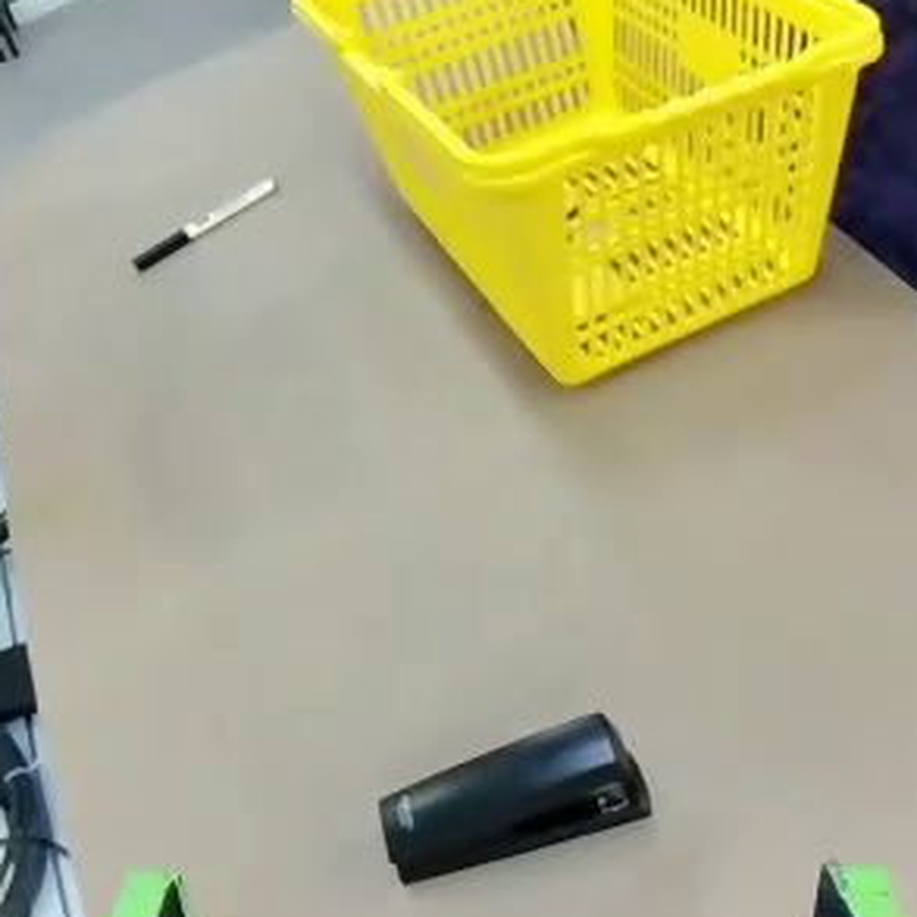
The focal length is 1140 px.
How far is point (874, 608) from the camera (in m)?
0.55
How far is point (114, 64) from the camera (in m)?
3.29
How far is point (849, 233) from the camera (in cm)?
75.1
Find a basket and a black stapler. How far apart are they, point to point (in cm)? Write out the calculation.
Basket: at (583, 76), depth ~ 85.3 cm
Black stapler: at (517, 805), depth ~ 47.4 cm
Offset in the image plane ~ 48.6 cm
Depth offset = 85.3 - 47.4 = 37.9 cm
Total distance = sqrt(offset in the image plane**2 + depth offset**2) = sqrt(48.6**2 + 37.9**2) = 61.6 cm
